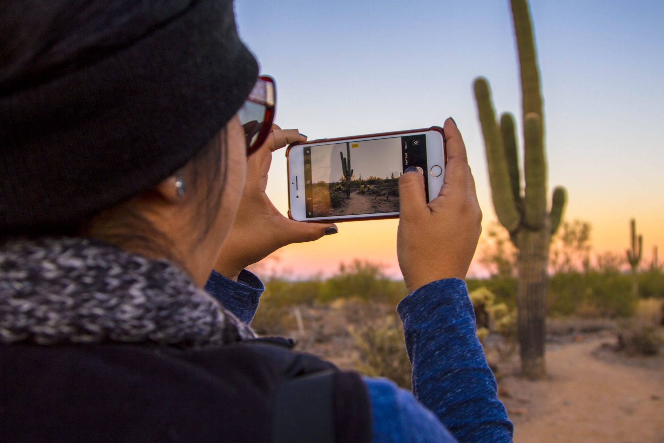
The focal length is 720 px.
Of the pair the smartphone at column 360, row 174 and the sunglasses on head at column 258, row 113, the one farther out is the smartphone.
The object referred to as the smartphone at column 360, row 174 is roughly 14.9 cm long.
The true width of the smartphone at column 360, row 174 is 7.7 cm.
